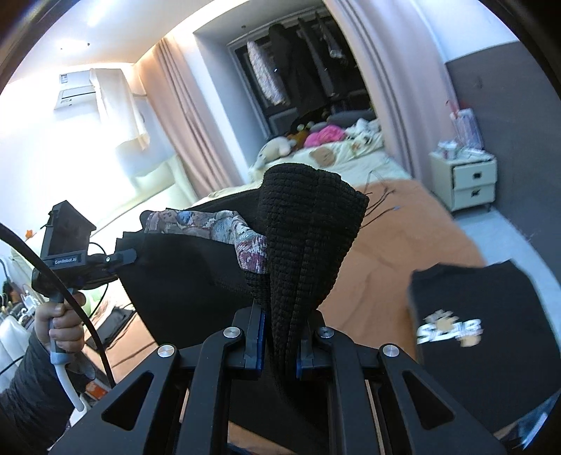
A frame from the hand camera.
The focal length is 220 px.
Tell me the distance from the viewpoint to pixel (105, 167). Roughly is fine.
~131 centimetres
From the camera's point of view, is pixel (427, 174) more than 350 centimetres away? (yes/no)
no
Tell me the distance from the camera to pixel (447, 129). Roughly is fine.
~122 centimetres
For my depth test, please say which of pixel (295, 238) and pixel (398, 161) is the farther object.
pixel (398, 161)
I'm checking: pixel (244, 155) further than 500 centimetres from the camera? (yes/no)
no
How much distance lies between pixel (295, 238) and pixel (447, 129), point to point? Roughly is fine.
~191 centimetres
For this image, determine the depth of pixel (187, 184). Roughly is fine.
~197 centimetres
